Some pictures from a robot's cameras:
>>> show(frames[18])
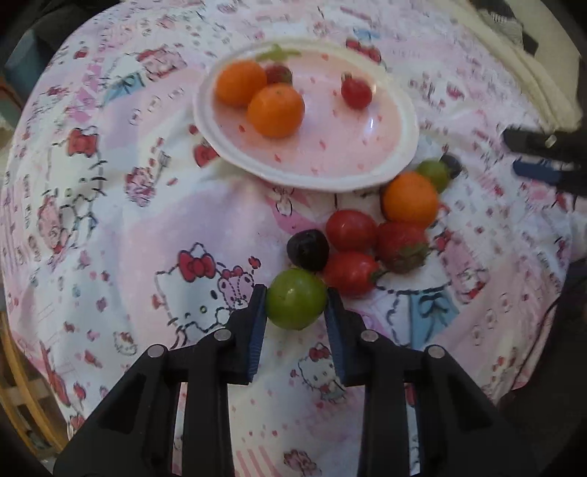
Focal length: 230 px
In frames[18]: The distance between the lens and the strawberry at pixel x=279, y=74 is 16.3 centimetres.
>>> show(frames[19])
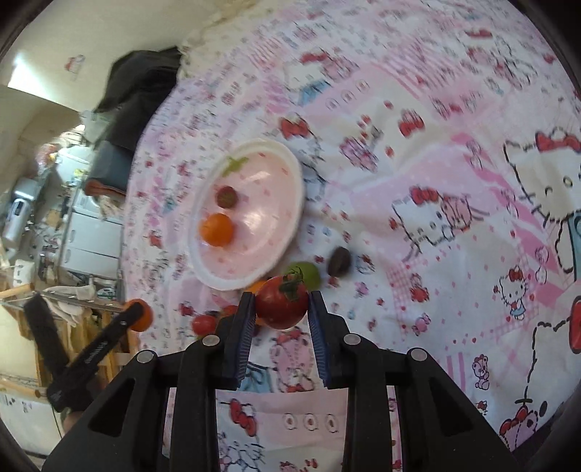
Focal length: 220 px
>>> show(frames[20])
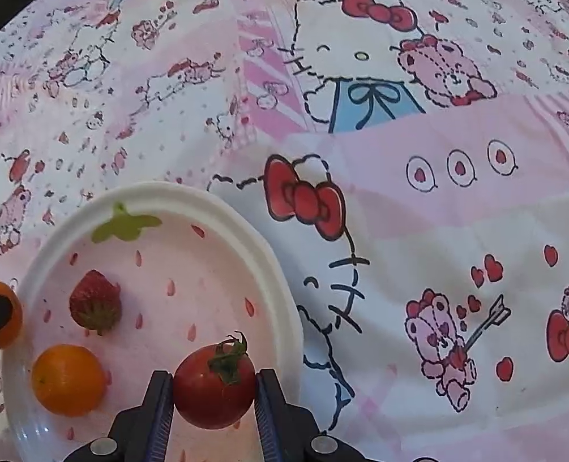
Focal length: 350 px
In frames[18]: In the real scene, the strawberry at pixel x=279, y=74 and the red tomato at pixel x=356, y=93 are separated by 7.3 centimetres, point to point.
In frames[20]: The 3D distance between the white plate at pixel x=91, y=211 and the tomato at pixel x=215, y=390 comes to 14.7 centimetres.
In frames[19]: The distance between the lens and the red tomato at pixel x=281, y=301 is 11.3 centimetres.
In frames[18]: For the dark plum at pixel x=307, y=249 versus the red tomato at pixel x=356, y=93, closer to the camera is the dark plum.
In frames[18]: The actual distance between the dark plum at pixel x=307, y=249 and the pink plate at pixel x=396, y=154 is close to 10.9 centimetres.
